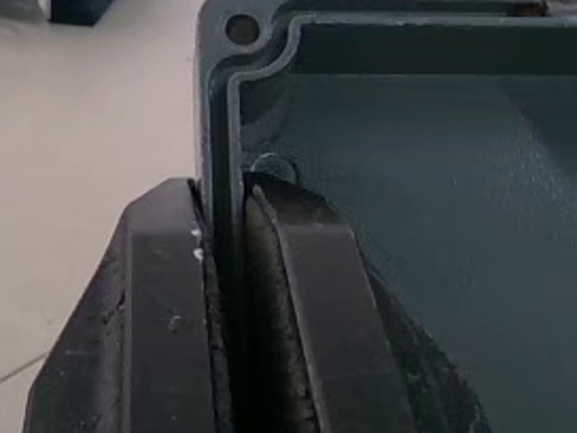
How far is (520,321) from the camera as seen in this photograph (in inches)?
4.43

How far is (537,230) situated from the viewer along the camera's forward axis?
0.12 metres

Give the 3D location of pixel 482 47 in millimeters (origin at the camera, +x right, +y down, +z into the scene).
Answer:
(25, -22, 114)

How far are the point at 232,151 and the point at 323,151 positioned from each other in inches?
0.84

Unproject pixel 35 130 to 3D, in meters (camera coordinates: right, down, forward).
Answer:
(-0.124, -0.041, 0.394)

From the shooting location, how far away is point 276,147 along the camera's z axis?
0.366 ft

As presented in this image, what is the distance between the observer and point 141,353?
6.3 cm

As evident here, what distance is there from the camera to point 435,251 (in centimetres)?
11.3

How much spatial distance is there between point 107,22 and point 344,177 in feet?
1.43

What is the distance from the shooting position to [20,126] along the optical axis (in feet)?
1.30

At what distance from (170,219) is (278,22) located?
0.04 metres

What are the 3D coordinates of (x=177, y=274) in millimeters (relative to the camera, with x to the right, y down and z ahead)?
(-10, 5, 71)

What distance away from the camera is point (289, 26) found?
0.342ft

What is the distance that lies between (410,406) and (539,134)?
6.7cm

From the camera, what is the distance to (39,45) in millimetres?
471

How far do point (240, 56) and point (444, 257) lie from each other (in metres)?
0.04

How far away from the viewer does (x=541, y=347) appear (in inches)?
4.40
